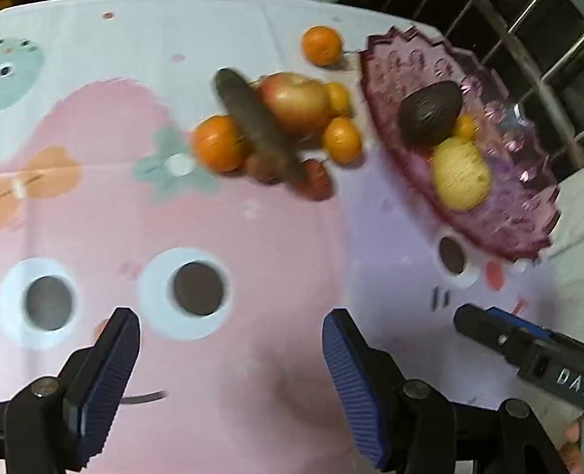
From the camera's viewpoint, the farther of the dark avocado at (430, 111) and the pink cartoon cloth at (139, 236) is the dark avocado.
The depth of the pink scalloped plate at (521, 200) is 36cm.
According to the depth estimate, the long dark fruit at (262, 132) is 25cm from the camera.
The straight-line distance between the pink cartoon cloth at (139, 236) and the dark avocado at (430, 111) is 29cm.
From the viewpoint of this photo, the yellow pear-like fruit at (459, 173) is 32cm away.
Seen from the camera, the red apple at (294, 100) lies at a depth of 28cm.
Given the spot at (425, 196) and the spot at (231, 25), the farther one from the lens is the spot at (231, 25).
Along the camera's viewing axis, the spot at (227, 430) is 23cm out.
